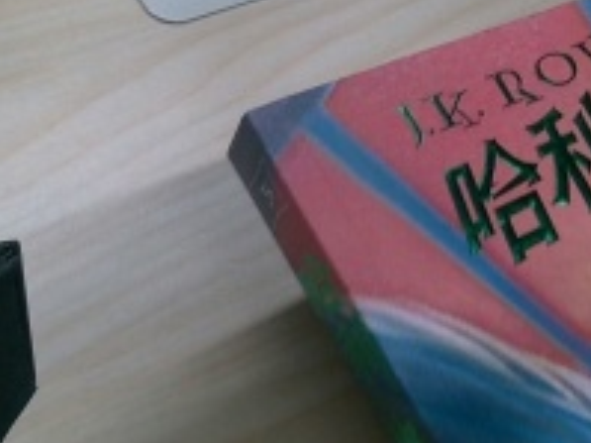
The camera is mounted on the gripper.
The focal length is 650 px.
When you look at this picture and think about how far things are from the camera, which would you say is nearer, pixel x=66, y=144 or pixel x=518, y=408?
Pixel x=518, y=408 is the nearer one.
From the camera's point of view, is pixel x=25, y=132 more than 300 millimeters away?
No.
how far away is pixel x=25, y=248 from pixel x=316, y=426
Best guess: 88 millimeters.
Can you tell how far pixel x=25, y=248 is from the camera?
About 165 millimeters from the camera.
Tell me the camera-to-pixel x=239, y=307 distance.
I'd estimate 175 millimeters.
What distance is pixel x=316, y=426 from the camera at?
166 millimeters or so.
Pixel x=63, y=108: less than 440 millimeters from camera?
Yes.
